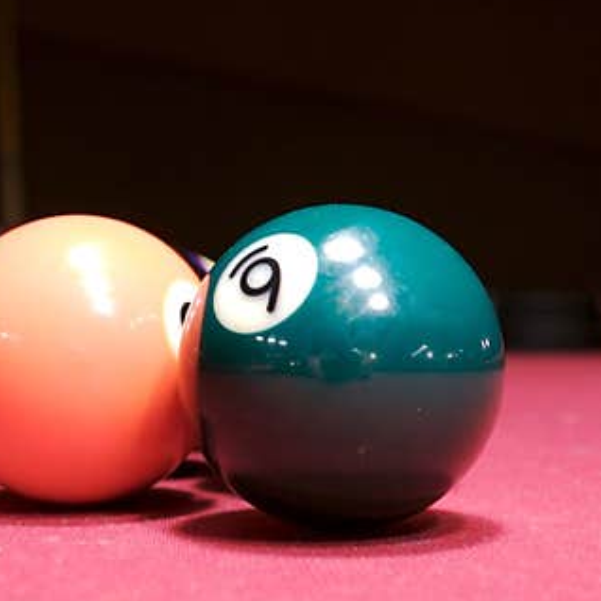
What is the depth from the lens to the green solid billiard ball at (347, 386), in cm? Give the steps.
Edge pixels: (351, 203), (351, 530)
Actual size across the view ~ 5.9 cm
Apparent size = 530 - 203 = 327 px
Focal length ~ 2080 px
Distance = focal length * actual size / apparent size = 2080 * 5.9 / 327 = 37.5 cm
